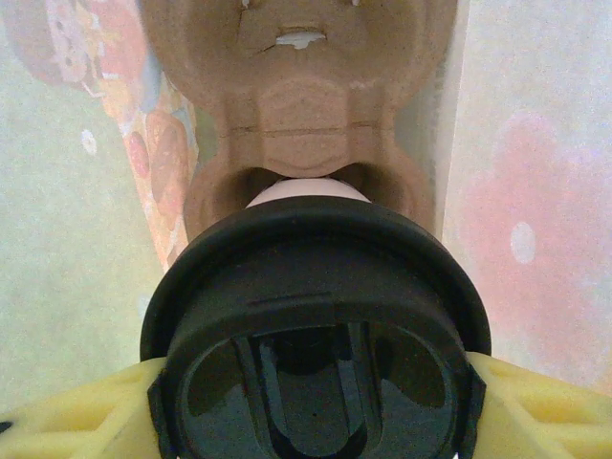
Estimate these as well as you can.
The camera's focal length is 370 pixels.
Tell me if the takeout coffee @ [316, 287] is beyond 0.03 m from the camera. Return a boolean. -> true
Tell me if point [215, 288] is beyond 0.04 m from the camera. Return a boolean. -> true
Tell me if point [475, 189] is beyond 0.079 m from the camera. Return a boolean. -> true
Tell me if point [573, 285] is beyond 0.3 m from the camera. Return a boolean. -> false
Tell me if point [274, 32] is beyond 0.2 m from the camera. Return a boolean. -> false
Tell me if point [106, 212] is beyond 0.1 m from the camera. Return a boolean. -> true
